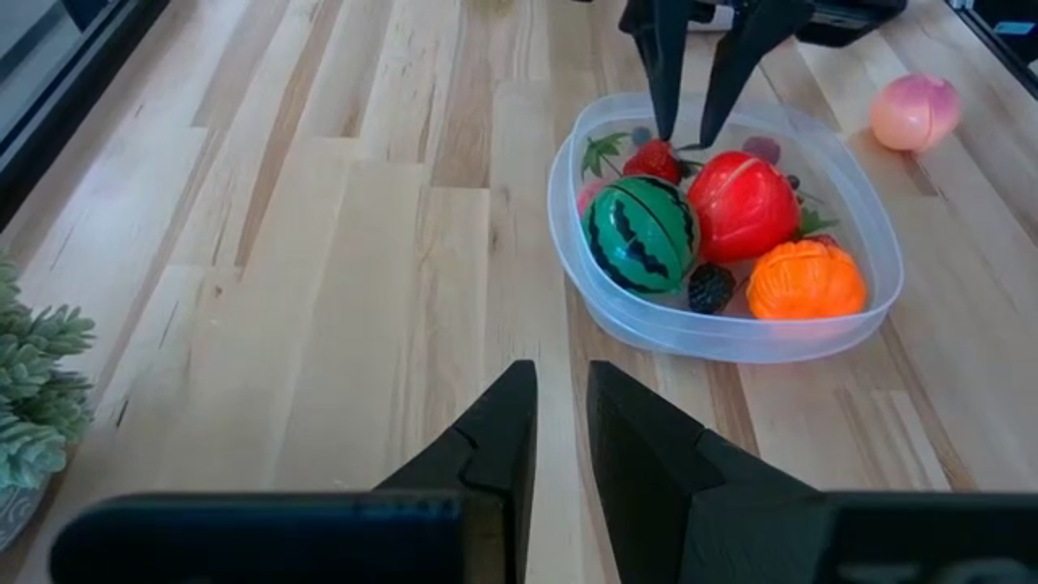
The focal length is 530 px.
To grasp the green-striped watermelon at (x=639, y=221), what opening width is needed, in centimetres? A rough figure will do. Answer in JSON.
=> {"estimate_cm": 5}
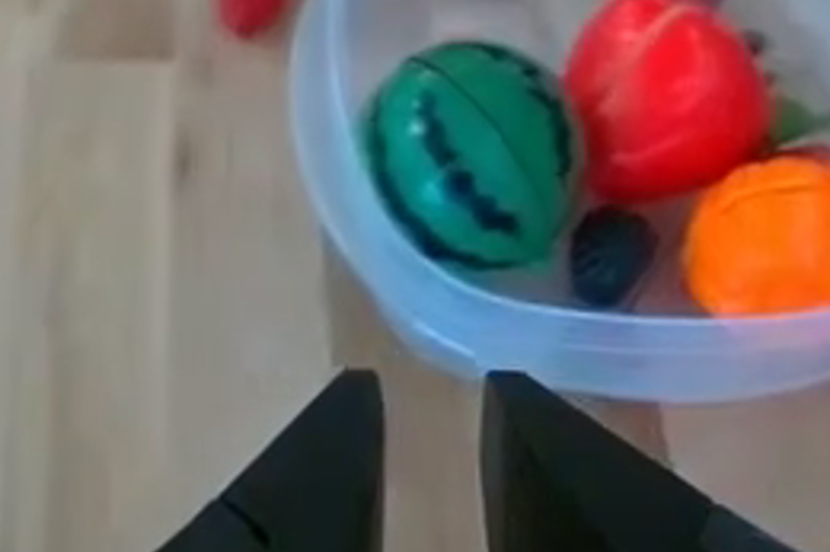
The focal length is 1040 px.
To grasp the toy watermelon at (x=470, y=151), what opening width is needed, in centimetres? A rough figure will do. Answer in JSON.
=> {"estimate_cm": 5}
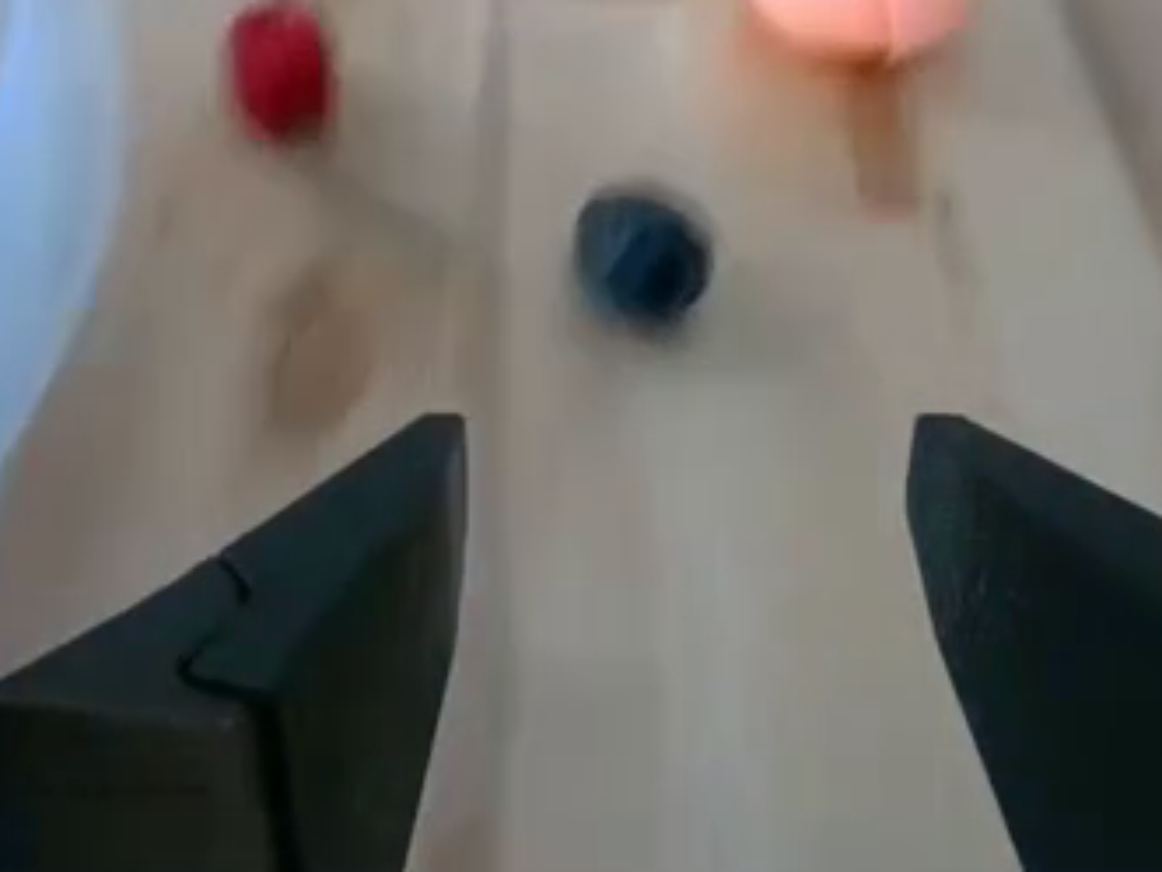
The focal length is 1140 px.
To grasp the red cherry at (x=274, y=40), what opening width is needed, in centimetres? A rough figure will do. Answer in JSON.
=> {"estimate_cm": 2}
